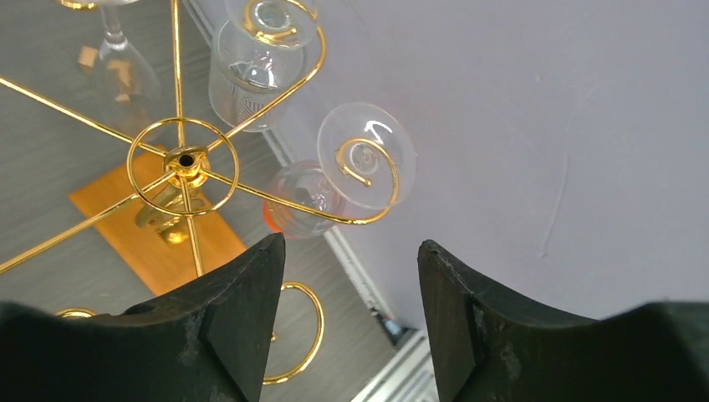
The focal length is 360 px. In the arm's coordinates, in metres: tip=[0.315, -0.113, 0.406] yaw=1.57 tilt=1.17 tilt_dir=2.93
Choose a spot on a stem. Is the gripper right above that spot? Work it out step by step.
Stem: pixel (111, 41)
Where the gripper would land: (222, 276)
Gap right in the picture ≈ -0.120 m
Gap up in the picture ≈ 0.150 m
Picture right, in the arm's axes = (cos(yaw), sin(yaw)) = (cos(1.57), sin(1.57)) = (0.001, 1.000)
Picture up, in the arm's axes = (-sin(yaw), cos(yaw)) = (-1.000, 0.001)
Move = gap right × picture right + gap up × picture up = -0.120 × (0.001, 1.000) + 0.150 × (-1.000, 0.001) = (-0.150, -0.120) m
Goal = tip + move = (0.315, -0.113) + (-0.150, -0.120) = (0.165, -0.233) m
Length of the move = √((-0.150)² + (-0.120)²) = 0.192 m
Lined up (within 0.02 m)? 0.192 ≥ 0.02, so no
